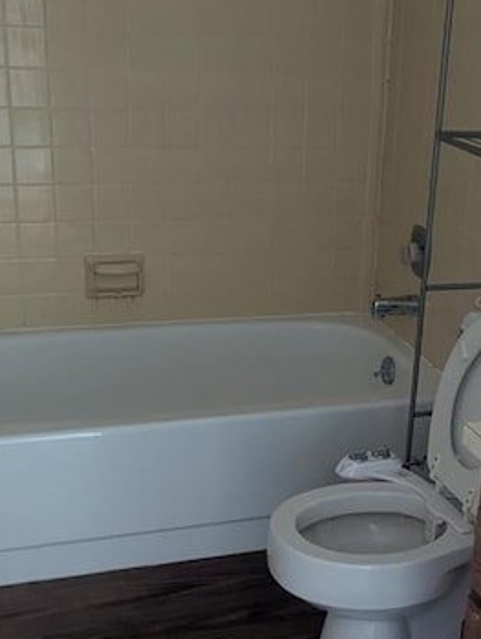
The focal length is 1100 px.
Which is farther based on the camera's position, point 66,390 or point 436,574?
point 66,390

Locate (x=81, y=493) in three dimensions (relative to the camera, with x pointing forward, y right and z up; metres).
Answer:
(2.71, -0.39, -0.43)

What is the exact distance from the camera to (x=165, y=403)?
3.36m

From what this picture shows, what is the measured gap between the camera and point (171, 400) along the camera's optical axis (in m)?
3.38

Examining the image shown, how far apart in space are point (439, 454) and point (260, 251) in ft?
4.25

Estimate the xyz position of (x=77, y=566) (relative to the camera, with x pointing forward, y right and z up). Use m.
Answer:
(2.78, -0.41, -0.62)

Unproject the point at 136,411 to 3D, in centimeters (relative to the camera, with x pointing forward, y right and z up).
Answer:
(333, -31, -28)

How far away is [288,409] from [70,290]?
0.88 meters

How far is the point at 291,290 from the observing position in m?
3.55

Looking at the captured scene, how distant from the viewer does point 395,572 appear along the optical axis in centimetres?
213

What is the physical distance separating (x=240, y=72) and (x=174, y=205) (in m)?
0.44

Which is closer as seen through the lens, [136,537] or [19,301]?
[136,537]

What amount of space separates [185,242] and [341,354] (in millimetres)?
597

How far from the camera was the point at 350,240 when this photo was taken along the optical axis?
11.6ft

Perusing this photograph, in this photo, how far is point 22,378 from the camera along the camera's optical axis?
3.27 m

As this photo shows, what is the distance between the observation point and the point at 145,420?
8.98 ft

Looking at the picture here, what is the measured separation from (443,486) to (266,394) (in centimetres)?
122

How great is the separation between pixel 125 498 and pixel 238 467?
295 mm

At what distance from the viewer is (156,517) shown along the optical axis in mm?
2788

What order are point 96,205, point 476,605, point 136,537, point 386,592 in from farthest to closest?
point 96,205 → point 136,537 → point 386,592 → point 476,605

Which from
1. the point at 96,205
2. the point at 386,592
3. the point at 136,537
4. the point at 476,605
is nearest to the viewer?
the point at 476,605

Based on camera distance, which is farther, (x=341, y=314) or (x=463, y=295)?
(x=341, y=314)

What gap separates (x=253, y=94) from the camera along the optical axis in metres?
3.33
